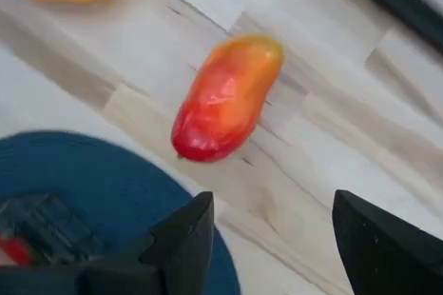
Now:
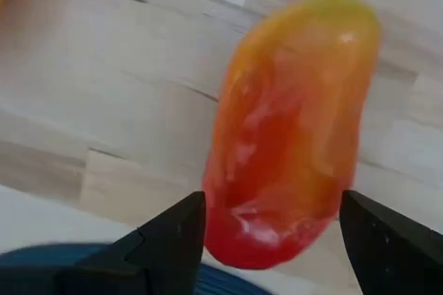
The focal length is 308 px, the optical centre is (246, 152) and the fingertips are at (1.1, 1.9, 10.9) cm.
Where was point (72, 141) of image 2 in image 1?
[114, 74]
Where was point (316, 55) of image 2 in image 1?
[250, 57]
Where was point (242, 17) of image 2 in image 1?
[225, 36]
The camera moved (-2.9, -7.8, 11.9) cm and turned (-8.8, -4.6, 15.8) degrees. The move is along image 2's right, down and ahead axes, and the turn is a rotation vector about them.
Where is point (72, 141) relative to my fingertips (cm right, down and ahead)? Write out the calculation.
In image 1: (114, 74)
Lens distortion: small
Corrected for the turn = (114, 74) rotated by (8.8, 4.6, -15.8) degrees = (115, 62)
Disparity in y = 62 - 141 = -79 px
Pixels from centre = 62 - 152 = -90 px
Depth = (focal length * move down - pixels from centre * move ahead) / disparity = (308 * (-7.8) - (-90) * 11.9) / (-79) = (-2402.4 - (-1071)) / (-79) = -1331.4 / (-79) = 16.9 cm
Right of the camera = (x - centre x) * depth / focal length = (72 - 246) * 16.9 / 308 = -9.5 cm
Down from the camera = (y - centre y) * depth / focal length = (141 - 152) * 16.9 / 308 = -0.6 cm
From the fingertips = (right, down, depth) - fingertips = (-9.5, -0.6, 16.9) - (1.1, 1.9, 10.9) = (-10.6, -2.5, 6.0) cm
Between the fingers? no
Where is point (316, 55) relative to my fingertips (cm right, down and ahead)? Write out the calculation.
In image 1: (250, 57)
Lens distortion: small
Corrected for the turn = (250, 57) rotated by (8.8, 4.6, -15.8) degrees = (241, 2)
Disparity in x = 241 - 316 = -75 px
Pixels from centre = 241 - 246 = -5 px
Depth = (focal length * move right - pixels from centre * move ahead) / disparity = (308 * (-2.9) - (-5) * 11.9) / (-75) = (-893.2 - (-59.5)) / (-75) = -833.7 / (-75) = 11.1 cm
Right of the camera = (x - centre x) * depth / focal length = (316 - 246) * 11.1 / 308 = 2.5 cm
Down from the camera = (y - centre y) * depth / focal length = (55 - 152) * 11.1 / 308 = -3.5 cm
From the fingertips = (right, down, depth) - fingertips = (2.5, -3.5, 11.1) - (1.1, 1.9, 10.9) = (1.4, -5.4, 0.2) cm
Between the fingers? no
